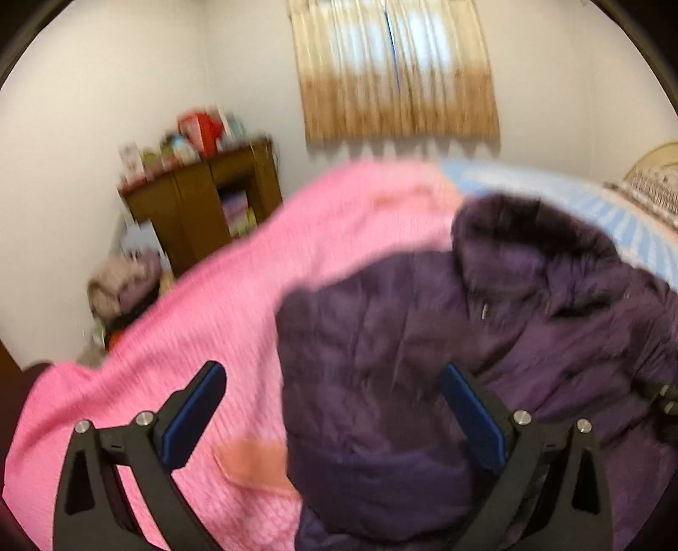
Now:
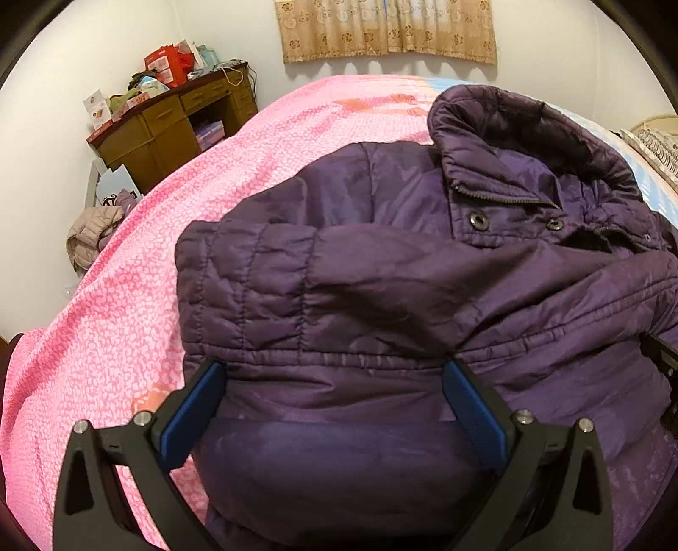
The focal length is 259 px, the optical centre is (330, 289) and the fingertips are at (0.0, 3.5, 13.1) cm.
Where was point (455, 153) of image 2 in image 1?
[472, 261]
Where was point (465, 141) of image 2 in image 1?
[478, 250]
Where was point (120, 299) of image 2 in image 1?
[192, 357]
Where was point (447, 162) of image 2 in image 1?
[466, 270]
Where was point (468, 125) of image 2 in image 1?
[480, 234]
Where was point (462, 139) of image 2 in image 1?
[476, 248]
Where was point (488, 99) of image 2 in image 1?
[496, 206]
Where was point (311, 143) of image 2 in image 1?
[351, 238]
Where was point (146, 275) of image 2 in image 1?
[219, 341]
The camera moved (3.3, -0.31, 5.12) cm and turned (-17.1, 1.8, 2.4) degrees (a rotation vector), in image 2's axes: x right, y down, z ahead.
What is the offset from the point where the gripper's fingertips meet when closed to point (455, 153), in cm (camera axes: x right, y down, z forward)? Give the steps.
Match in image 1: (472, 261)
Lens distortion: too large to triangulate
Depth by eye: about 13.9 cm
Right of the camera: about 8.3 cm
Down from the camera: about -9.0 cm
Offset = (right, down, depth) - fingertips = (8.3, -9.0, 13.9) - (0.0, 3.5, 13.1) = (8.3, -12.5, 0.8) cm
Would the fingertips close on that exact spot? no
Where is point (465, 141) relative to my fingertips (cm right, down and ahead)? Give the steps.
Match in image 1: (478, 250)
Lens distortion: too large to triangulate
Depth by eye: about 14.7 cm
Right of the camera: about 9.8 cm
Down from the camera: about -10.8 cm
Offset = (right, down, depth) - fingertips = (9.8, -10.8, 14.7) - (0.0, 3.5, 13.1) = (9.8, -14.3, 1.6) cm
Would the fingertips close on that exact spot? no
